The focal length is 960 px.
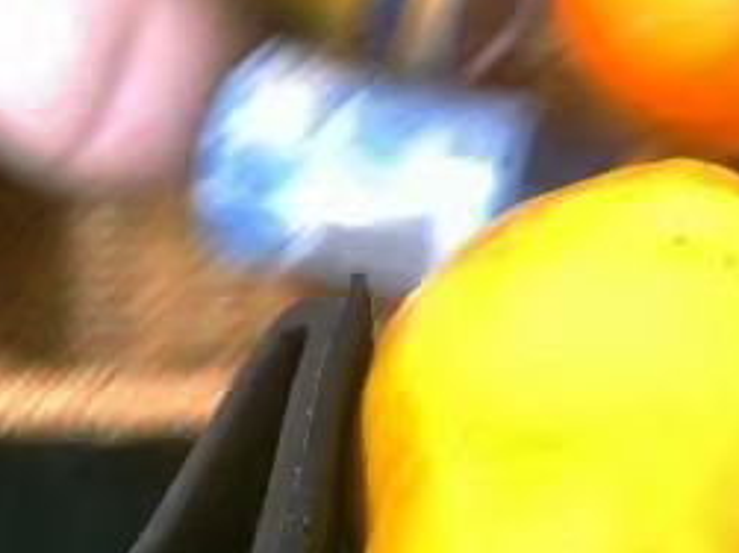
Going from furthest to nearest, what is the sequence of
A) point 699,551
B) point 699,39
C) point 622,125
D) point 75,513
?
point 75,513 → point 622,125 → point 699,39 → point 699,551

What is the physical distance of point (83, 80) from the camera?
204mm

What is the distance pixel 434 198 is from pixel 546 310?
0.102 m

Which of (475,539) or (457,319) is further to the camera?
(457,319)

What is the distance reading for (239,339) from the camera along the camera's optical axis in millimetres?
254

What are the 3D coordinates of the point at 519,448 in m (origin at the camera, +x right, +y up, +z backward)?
(0.014, -0.015, -0.084)

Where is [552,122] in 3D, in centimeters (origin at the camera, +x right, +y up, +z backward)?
(3.9, 3.2, -20.2)

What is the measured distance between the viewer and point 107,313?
26.1 centimetres

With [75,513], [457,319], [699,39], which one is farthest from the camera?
[75,513]

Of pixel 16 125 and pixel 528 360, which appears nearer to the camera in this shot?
pixel 528 360

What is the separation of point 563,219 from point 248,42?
0.128 meters

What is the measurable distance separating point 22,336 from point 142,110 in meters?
0.081

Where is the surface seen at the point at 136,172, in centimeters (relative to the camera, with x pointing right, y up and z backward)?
(-4.7, 2.1, -21.8)

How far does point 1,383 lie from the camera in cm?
19.5

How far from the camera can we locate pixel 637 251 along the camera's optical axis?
0.316ft

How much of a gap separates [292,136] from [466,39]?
4.1 centimetres

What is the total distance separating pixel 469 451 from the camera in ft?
0.285

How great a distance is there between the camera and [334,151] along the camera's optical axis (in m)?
0.202

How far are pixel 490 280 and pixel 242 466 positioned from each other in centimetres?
3.3

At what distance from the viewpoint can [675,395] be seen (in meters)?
0.084

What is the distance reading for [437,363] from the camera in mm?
98

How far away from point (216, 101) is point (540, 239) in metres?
0.123

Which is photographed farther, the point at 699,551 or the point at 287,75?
the point at 287,75
